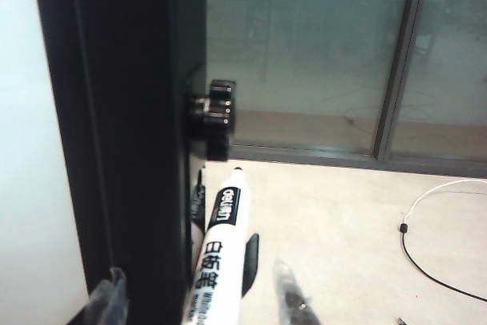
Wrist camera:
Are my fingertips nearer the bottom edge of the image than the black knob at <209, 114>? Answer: Yes.
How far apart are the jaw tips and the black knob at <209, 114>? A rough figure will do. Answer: 4 cm.
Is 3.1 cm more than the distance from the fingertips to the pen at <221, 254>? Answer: Yes.
